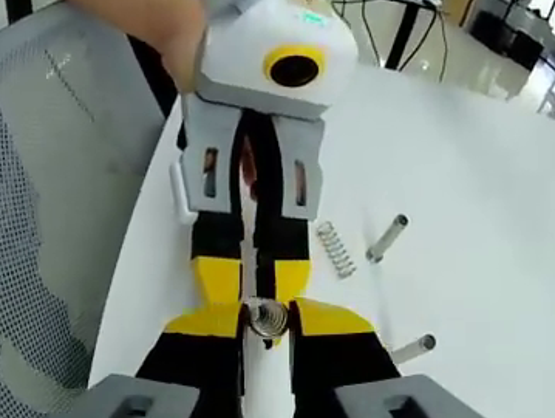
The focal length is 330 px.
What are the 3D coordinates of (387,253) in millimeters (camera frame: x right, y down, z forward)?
(104, 44, 299)

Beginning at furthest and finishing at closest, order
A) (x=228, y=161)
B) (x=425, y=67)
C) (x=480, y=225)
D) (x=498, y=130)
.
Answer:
(x=425, y=67) → (x=498, y=130) → (x=480, y=225) → (x=228, y=161)

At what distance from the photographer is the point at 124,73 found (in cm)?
29.5

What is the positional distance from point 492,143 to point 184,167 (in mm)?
532

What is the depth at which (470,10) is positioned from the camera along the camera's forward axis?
3.52 meters

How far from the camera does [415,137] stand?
430 millimetres

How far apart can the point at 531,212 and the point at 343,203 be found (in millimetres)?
312

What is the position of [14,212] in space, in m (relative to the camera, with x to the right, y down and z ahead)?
(-0.186, 0.011, 0.179)

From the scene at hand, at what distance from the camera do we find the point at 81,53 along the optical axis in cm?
23.2

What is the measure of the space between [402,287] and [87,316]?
0.27 meters

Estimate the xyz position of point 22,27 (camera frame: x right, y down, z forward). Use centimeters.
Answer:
(-19.2, -12.9, 16.1)

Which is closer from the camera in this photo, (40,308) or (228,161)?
(228,161)

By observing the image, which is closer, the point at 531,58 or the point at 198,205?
the point at 198,205

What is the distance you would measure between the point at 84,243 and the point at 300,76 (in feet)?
0.73

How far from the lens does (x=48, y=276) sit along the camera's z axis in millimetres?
204

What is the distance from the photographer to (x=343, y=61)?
0.14m

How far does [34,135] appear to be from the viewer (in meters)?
0.20

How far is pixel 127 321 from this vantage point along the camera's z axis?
21.6 centimetres

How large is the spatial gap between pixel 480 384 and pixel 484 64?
13.552 ft

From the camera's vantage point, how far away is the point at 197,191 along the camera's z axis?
154mm

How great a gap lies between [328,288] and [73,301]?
21.0 cm

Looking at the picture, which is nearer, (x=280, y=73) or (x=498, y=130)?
(x=280, y=73)

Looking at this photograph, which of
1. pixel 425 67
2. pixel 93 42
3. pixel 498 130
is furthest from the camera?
pixel 425 67
